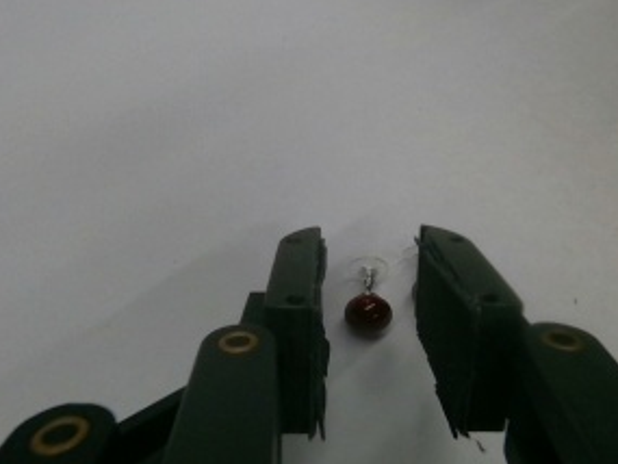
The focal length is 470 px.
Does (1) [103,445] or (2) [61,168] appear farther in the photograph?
(2) [61,168]

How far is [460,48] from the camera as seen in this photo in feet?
0.554

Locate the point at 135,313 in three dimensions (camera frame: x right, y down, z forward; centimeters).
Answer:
(-4.2, 2.0, 11.4)

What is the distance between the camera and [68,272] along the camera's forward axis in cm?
11.7

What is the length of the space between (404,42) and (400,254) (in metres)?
0.085

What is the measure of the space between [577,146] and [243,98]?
0.110 metres

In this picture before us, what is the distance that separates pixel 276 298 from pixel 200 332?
4.4 cm

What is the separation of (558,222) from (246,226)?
0.299 ft

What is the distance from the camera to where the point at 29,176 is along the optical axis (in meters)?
0.129

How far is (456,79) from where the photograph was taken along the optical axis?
0.162 meters

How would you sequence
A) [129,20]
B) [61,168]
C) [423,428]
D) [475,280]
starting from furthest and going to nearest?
[129,20]
[61,168]
[423,428]
[475,280]

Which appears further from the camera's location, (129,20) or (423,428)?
(129,20)

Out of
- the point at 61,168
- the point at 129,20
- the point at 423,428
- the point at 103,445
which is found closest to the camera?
the point at 103,445

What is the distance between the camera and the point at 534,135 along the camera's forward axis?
152 mm

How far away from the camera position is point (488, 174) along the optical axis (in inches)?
5.63

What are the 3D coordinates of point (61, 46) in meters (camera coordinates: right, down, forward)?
(-0.079, -0.060, 0.153)

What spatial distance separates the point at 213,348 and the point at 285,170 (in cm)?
7.7

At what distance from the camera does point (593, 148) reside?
0.499 ft

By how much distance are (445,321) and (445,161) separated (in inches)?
2.96

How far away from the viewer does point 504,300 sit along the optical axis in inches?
2.80

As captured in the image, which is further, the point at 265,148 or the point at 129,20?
the point at 129,20

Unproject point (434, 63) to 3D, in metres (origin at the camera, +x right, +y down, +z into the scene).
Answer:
(0.044, -0.059, 0.164)

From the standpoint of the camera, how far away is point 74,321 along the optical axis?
0.366 feet
